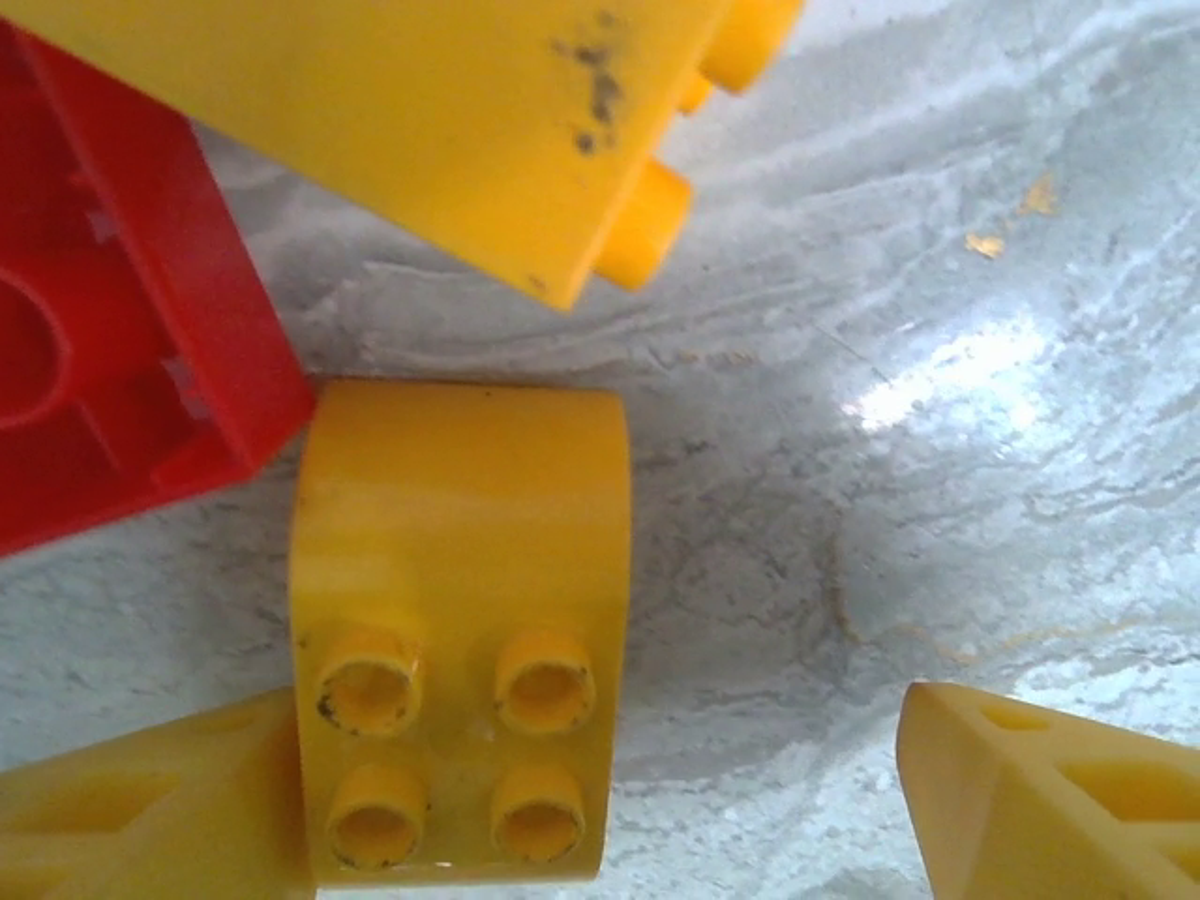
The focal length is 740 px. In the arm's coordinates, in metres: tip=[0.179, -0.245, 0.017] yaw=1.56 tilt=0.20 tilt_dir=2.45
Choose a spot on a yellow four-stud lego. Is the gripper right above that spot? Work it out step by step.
Yellow four-stud lego: pixel (460, 640)
Going straight down, the gripper lands at: (619, 727)
Offset right in the image ~ -0.017 m
Offset up in the image ~ 0.023 m
Image right, in the arm's axes = (cos(yaw), sin(yaw)) = (cos(1.56), sin(1.56)) = (0.011, 1.000)
Image up, in the arm's axes = (-sin(yaw), cos(yaw)) = (-1.000, 0.011)
Move = offset right * image right + offset up * image up = -0.017 * (0.011, 1.000) + 0.023 * (-1.000, 0.011) = (-0.023, -0.017) m
Goal = tip + move = (0.179, -0.245) + (-0.023, -0.017) = (0.156, -0.262) m
Distance to move = sqrt((-0.023)**2 + (-0.017)**2) = 0.029 m
Lined up (within 0.02 m)? 0.029 >= 0.02, so no
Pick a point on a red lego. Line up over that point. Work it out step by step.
Red lego: pixel (113, 355)
Going straight down, the gripper lands at: (619, 727)
Offset right in the image ~ -0.043 m
Offset up in the image ~ 0.052 m
Image right, in the arm's axes = (cos(yaw), sin(yaw)) = (cos(1.56), sin(1.56)) = (0.011, 1.000)
Image up, in the arm's axes = (-sin(yaw), cos(yaw)) = (-1.000, 0.011)
Move = offset right * image right + offset up * image up = -0.043 * (0.011, 1.000) + 0.052 * (-1.000, 0.011) = (-0.052, -0.042) m
Goal = tip + move = (0.179, -0.245) + (-0.052, -0.042) = (0.127, -0.287) m
Distance to move = sqrt((-0.052)**2 + (-0.042)**2) = 0.067 m
Already lined up (within 0.02 m)? 0.067 >= 0.02, so no
